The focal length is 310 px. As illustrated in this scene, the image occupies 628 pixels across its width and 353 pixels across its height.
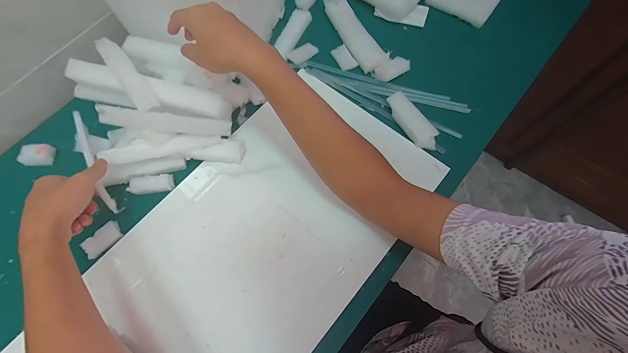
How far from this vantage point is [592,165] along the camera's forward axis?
99.5cm

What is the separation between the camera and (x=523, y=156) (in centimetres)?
114.7

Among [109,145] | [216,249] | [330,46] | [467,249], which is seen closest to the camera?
[467,249]

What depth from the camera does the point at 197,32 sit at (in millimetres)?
354

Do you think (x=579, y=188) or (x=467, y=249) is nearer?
(x=467, y=249)

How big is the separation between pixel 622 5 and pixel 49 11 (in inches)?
44.10

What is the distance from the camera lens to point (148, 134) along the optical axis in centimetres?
44.9

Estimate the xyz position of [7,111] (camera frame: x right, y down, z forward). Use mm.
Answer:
(-524, -112, 533)

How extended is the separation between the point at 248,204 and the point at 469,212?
293 mm

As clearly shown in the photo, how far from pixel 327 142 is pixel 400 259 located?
19.2cm

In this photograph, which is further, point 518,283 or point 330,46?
point 330,46

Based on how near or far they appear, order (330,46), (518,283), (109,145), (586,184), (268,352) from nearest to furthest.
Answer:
(518,283) < (268,352) < (109,145) < (330,46) < (586,184)

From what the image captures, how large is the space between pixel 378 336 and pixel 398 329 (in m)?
0.036

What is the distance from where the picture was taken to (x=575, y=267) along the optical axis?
23.0 cm

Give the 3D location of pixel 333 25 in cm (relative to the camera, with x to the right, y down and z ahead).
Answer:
(3.7, -28.5, 58.6)

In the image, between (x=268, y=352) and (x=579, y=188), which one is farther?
(x=579, y=188)

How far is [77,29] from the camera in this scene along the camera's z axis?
53.2cm

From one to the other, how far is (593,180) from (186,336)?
1.282 m

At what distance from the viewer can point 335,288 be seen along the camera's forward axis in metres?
0.417

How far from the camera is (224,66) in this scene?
34.8 centimetres

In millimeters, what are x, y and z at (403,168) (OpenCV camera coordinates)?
(143, -13, 500)

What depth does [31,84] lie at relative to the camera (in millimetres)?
538

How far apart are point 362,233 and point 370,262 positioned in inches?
1.60
